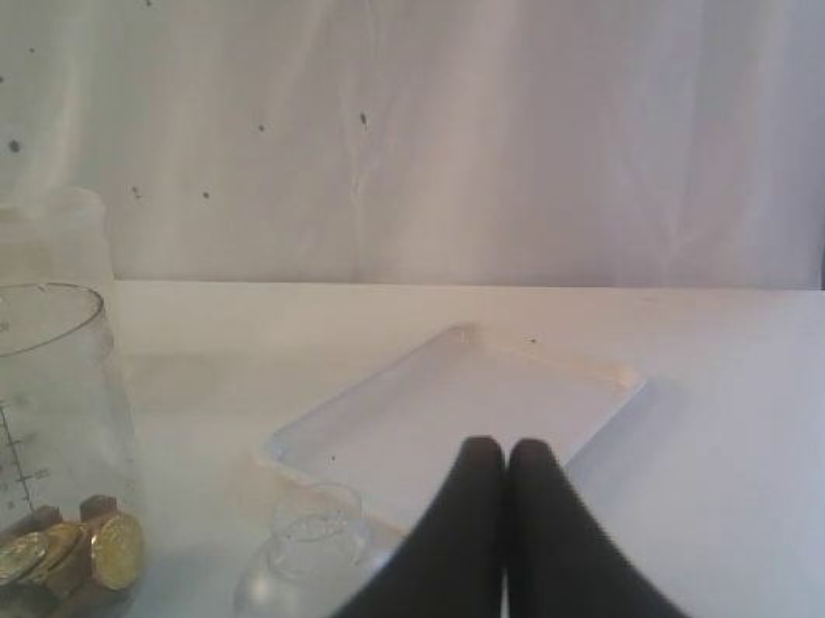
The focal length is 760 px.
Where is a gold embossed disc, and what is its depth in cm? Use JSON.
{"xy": [115, 547], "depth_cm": 35.8}
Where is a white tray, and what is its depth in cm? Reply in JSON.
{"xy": [384, 438], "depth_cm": 50.9}
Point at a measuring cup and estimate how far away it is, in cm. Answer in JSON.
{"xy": [70, 569], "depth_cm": 34.6}
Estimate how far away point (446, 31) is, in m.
0.67
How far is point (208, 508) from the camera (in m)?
0.45
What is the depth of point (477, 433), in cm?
51.3
